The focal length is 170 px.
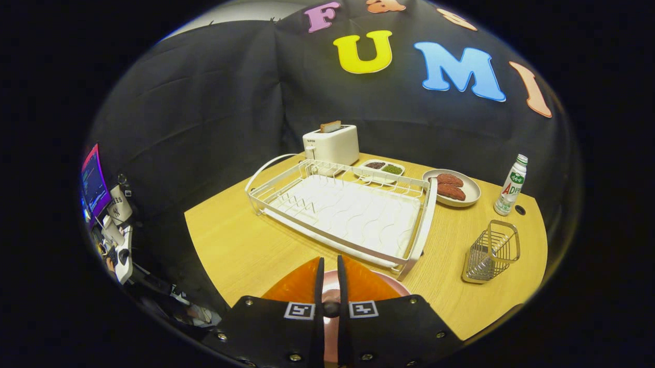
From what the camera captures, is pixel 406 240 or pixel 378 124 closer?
pixel 406 240

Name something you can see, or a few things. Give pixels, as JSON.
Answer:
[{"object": "lit screen", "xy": [94, 185]}]

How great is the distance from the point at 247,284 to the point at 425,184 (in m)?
0.432

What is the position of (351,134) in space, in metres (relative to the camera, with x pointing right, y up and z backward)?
(0.090, 0.221, -0.628)

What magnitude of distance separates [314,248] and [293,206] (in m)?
0.163

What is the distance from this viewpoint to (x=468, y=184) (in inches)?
16.74

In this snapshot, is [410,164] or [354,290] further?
[410,164]

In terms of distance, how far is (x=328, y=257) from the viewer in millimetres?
280

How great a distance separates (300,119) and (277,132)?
178 millimetres

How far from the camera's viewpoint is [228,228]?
0.366 metres

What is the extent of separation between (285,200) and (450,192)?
47.1 centimetres

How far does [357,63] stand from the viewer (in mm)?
595

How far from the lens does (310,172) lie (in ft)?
1.948

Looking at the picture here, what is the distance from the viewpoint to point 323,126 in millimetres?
580

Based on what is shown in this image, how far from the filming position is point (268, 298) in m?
0.072

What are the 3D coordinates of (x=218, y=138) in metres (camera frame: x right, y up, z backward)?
(-0.583, 0.283, -0.749)

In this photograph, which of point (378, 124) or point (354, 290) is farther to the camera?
point (378, 124)

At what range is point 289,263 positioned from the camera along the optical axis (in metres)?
0.271
